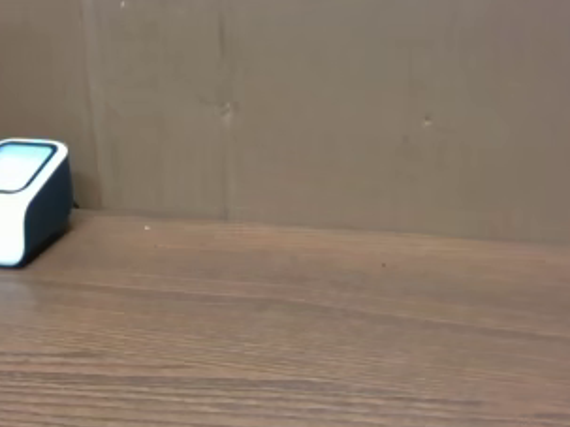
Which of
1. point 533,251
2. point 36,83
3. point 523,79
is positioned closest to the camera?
point 523,79

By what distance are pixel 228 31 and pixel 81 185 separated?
244 millimetres

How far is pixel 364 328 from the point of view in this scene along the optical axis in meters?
0.467

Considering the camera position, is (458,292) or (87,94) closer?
(458,292)

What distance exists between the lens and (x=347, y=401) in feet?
1.269

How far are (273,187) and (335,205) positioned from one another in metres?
0.067

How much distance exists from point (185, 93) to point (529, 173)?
340 mm

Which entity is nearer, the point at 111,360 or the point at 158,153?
the point at 111,360

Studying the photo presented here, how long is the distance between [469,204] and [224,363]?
31.3 centimetres

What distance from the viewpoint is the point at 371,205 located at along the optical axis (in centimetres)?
62.8

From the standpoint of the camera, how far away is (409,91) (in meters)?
0.578

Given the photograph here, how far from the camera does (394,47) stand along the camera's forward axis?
0.564 meters

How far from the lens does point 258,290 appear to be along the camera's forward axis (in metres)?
0.516

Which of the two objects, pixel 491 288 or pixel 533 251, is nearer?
pixel 491 288

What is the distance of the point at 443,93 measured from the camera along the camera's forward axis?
574 millimetres

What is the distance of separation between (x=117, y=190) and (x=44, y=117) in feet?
0.367

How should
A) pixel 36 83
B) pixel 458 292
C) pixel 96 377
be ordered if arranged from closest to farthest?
1. pixel 96 377
2. pixel 458 292
3. pixel 36 83

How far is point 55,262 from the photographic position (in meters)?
0.557

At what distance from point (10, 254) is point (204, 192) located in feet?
0.687

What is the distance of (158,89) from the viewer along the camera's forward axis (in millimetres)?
618

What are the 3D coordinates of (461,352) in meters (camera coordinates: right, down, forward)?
(0.125, 0.100, 0.441)

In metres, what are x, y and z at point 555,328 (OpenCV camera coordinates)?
(0.204, 0.088, 0.474)

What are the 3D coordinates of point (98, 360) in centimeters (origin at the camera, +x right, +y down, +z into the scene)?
(-13.2, 10.4, 41.9)
